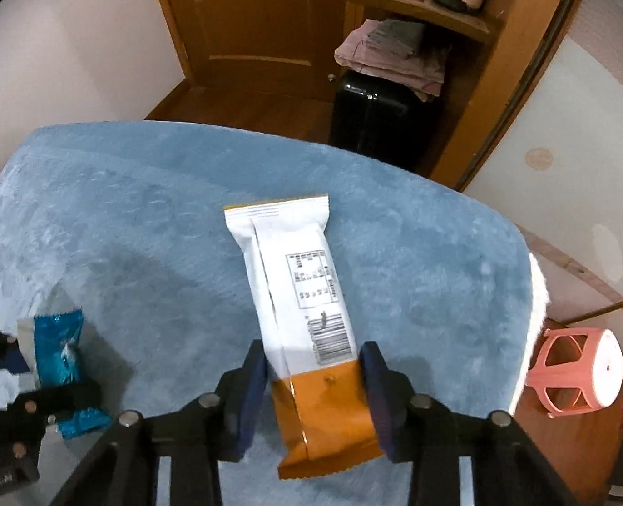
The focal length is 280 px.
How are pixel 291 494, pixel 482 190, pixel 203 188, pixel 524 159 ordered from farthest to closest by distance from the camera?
pixel 482 190 → pixel 524 159 → pixel 203 188 → pixel 291 494

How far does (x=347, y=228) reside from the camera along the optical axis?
0.502 ft

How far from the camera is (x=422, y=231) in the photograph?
0.500 feet

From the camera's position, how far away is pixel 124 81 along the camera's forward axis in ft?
2.774

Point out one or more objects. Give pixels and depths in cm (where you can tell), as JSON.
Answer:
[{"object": "black case", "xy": [377, 113], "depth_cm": 65.6}, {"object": "blue plush cover", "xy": [155, 235], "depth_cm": 15.3}, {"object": "pink plastic stool", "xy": [577, 372]}, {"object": "wooden door", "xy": [241, 22]}]

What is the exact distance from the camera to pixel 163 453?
0.057 metres

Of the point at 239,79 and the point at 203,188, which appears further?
the point at 239,79

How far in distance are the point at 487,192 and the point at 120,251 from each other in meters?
0.604

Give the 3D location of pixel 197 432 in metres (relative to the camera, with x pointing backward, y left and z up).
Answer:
(-0.059, 0.031, -0.048)

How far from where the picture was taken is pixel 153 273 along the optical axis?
0.144m

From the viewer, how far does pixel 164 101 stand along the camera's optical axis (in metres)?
1.128

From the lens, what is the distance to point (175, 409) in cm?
11.5

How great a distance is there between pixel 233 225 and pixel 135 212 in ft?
0.293

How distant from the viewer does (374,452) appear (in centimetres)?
8.6

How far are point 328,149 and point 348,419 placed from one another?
0.512ft

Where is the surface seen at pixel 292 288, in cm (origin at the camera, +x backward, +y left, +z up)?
(-11.6, 0.8, -1.5)

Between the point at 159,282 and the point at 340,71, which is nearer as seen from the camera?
the point at 159,282

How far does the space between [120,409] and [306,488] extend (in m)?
0.112
